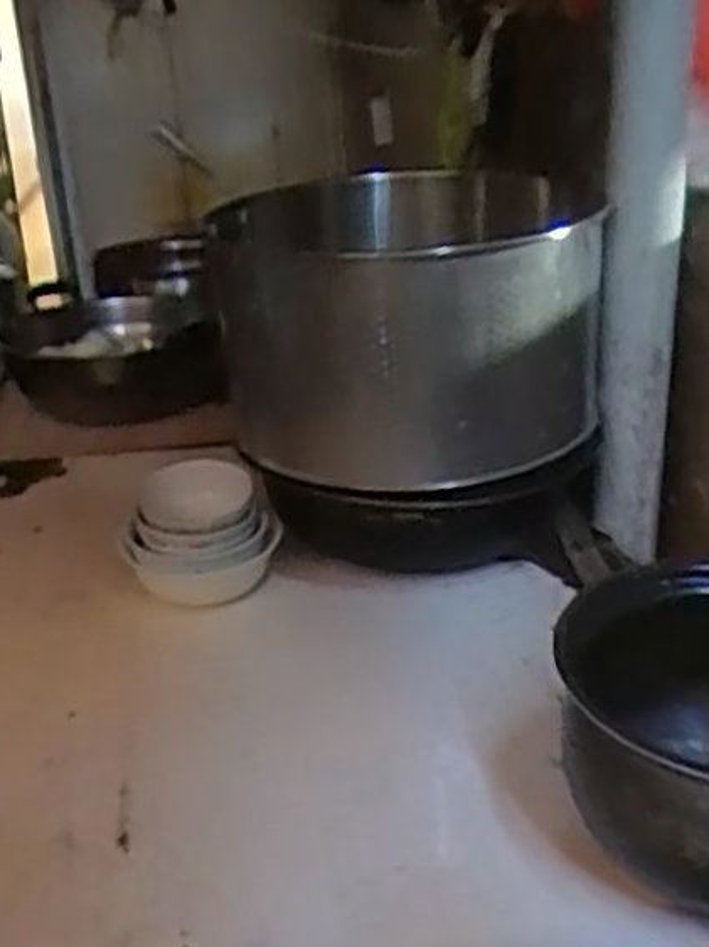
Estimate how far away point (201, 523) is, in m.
0.932
